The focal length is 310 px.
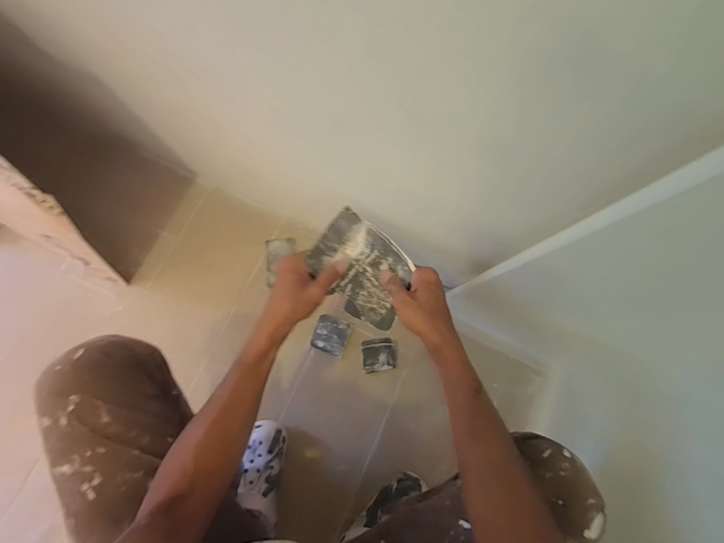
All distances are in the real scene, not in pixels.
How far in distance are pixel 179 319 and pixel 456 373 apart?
0.660 meters

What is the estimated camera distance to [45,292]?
0.722 meters

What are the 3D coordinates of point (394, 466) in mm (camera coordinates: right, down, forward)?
(66, 395, 621)

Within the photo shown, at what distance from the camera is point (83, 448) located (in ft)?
1.085

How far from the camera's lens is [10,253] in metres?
0.752

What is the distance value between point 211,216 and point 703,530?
0.926 metres

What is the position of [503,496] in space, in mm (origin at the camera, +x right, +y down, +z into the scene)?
(134, 214, 291)

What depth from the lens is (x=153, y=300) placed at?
2.374 feet

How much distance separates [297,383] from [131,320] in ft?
1.383

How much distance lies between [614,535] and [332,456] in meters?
0.460

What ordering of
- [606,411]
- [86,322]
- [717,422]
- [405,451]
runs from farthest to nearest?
[86,322]
[405,451]
[606,411]
[717,422]

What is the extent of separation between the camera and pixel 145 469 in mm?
358

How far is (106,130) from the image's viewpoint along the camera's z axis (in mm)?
732

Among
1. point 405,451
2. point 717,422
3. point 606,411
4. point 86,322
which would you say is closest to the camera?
point 717,422

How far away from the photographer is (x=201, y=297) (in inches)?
28.74

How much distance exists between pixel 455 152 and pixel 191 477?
0.739 meters

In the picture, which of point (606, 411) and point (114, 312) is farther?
point (114, 312)

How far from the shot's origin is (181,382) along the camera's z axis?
0.674 metres

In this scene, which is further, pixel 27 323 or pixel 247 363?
pixel 27 323

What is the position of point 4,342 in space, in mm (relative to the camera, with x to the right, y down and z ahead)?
(-825, 163, 707)

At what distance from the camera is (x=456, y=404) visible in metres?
0.339

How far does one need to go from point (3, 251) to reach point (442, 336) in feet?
3.455

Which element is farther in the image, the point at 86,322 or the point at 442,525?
the point at 86,322
